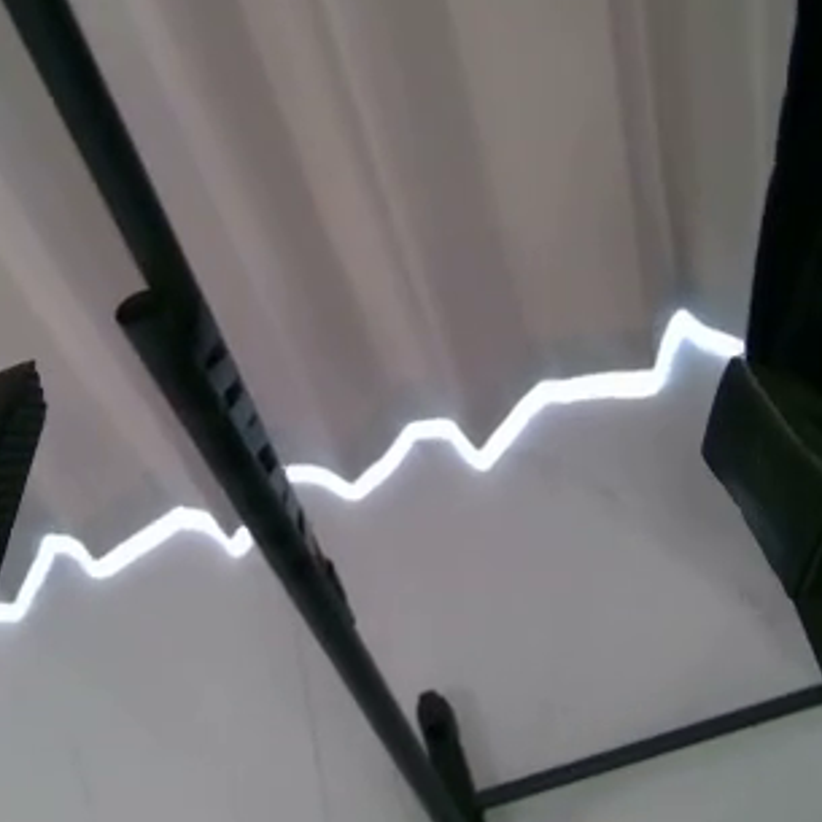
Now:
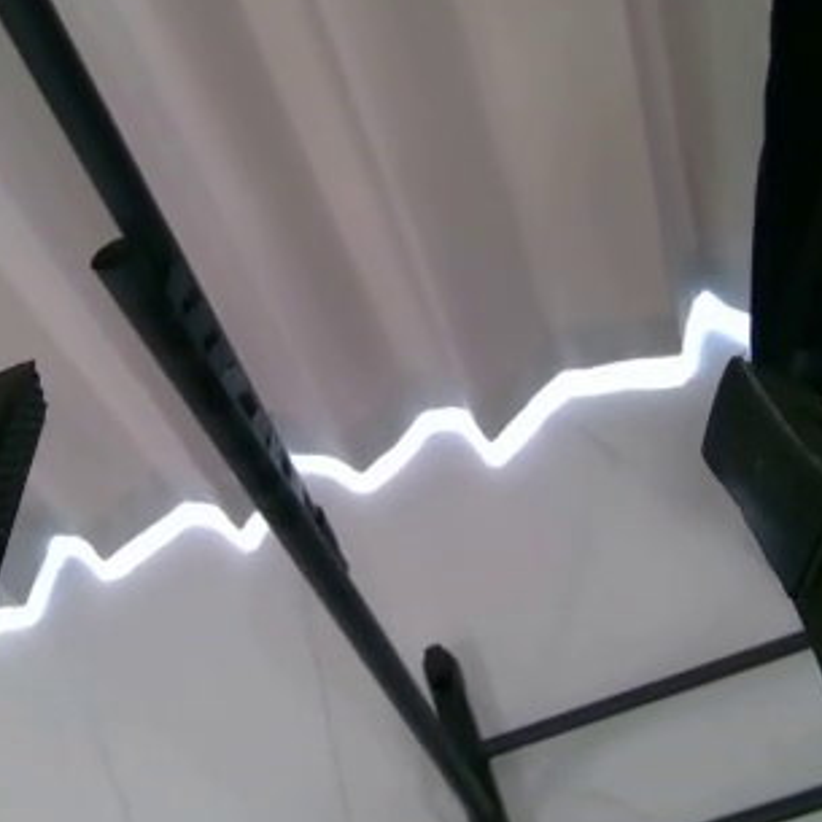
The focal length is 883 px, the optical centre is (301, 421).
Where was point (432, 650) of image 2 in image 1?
[427, 696]
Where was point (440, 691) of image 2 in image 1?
[435, 740]
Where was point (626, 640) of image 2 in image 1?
[623, 691]
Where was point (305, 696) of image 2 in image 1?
[295, 737]
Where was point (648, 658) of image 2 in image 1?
[645, 712]
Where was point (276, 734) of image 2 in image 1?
[263, 775]
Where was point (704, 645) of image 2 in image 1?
[702, 700]
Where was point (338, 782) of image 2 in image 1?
out of view
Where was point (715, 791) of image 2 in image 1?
out of view
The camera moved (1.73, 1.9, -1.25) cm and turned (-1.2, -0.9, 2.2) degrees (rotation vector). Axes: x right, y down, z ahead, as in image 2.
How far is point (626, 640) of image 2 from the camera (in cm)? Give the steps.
Match in image 1: (623, 691)
Lens distortion: small
Without the rotation = (623, 691) rotated by (1.2, 0.9, -2.2) degrees = (647, 660)
Disparity in x = 647 - 626 = 21 px
Pixels from centre = 647 - 301 = 346 px
Depth = (focal length × move right - pixels from centre × move ahead) / disparity = (883 × 1.73 - 346 × (-1.25)) / 21 = (1527.59 - (-432.5)) / 21 = 1960.09 / 21 = 93.3 cm
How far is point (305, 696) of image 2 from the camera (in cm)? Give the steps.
Match in image 1: (295, 737)
Lens distortion: small
Without the rotation = (295, 737) rotated by (1.2, 0.9, -2.2) degrees = (321, 716)
Disparity in y = 716 - 696 = 20 px
Pixels from centre = 716 - 421 = 295 px
Depth = (focal length × move down - pixels from centre × move ahead) / disparity = (883 × 1.9 - 295 × (-1.25)) / 20 = (1677.7 - (-368.75)) / 20 = 2046.45 / 20 = 102.3 cm
